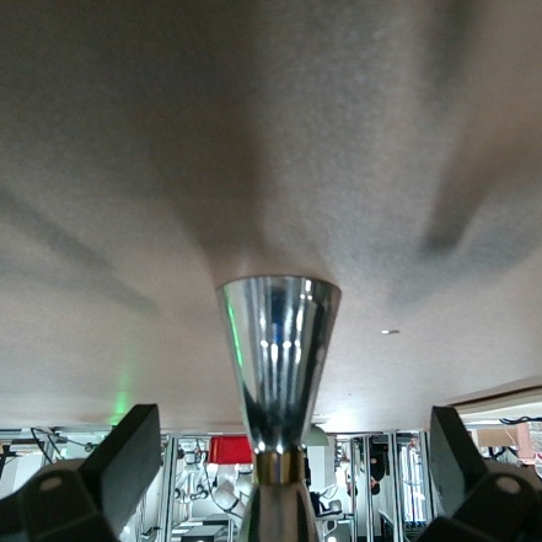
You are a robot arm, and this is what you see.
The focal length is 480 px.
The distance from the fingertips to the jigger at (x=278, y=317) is 50mm.
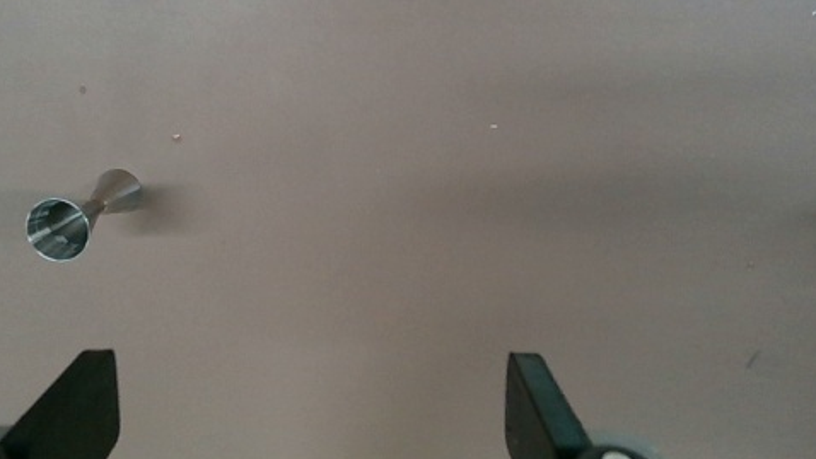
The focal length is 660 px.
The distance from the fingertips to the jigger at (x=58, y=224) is 386mm.
